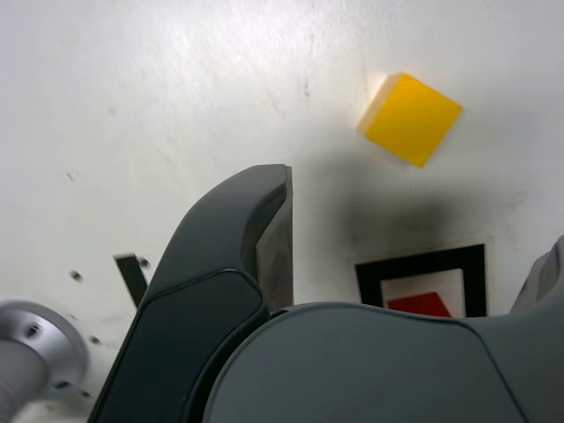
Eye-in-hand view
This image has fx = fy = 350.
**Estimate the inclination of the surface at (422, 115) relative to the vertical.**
87 deg

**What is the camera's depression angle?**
70 deg

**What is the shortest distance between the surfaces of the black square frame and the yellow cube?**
3 inches

